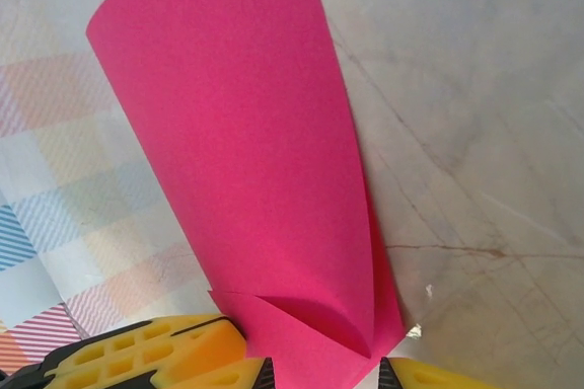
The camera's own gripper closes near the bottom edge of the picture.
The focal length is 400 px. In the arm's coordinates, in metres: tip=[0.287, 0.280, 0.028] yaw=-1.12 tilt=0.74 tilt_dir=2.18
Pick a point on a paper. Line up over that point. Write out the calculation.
Paper: at (224, 73)
Going straight down, the gripper lands at: (366, 338)
Error right in the picture ~ -0.044 m
Error up in the picture ~ 0.060 m
Picture right, in the arm's axes = (cos(yaw), sin(yaw)) = (cos(-1.12), sin(-1.12)) = (0.436, -0.900)
Picture up, in the arm's axes = (-sin(yaw), cos(yaw)) = (0.900, 0.436)
Move = error right * picture right + error up * picture up = -0.044 * (0.436, -0.900) + 0.060 * (0.900, 0.436) = (0.035, 0.066) m
Goal = tip + move = (0.287, 0.280) + (0.035, 0.066) = (0.322, 0.346) m
Length of the move = sqrt(0.035**2 + 0.066**2) = 0.075 m
Lined up already (within 0.02 m)? 0.075 >= 0.02, so no
